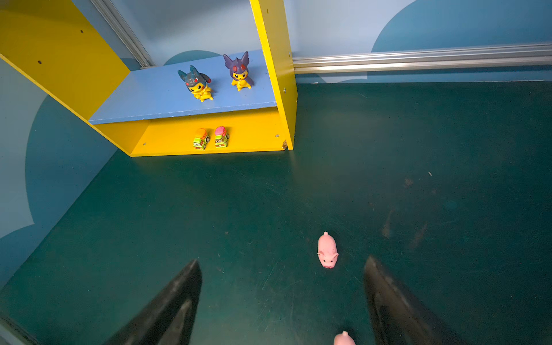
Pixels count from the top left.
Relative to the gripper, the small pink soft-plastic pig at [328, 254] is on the right.
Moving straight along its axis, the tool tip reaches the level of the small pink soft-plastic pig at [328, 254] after 160 millimetres.
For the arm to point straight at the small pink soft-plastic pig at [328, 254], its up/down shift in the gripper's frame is 183 millimetres down.
